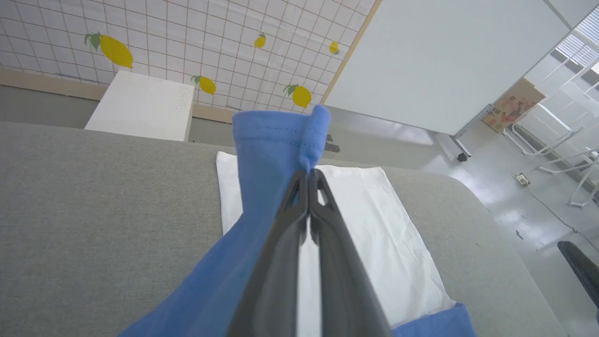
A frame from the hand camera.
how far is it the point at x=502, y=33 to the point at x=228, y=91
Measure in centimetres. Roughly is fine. 123 centimetres
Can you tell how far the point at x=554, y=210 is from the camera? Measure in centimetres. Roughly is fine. 161 centimetres
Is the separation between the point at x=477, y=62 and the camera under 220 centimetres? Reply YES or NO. YES
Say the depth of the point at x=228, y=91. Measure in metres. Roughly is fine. 0.80 metres
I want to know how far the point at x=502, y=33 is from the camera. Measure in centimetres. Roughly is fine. 100 centimetres
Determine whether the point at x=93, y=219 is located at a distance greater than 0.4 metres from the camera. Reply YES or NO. NO
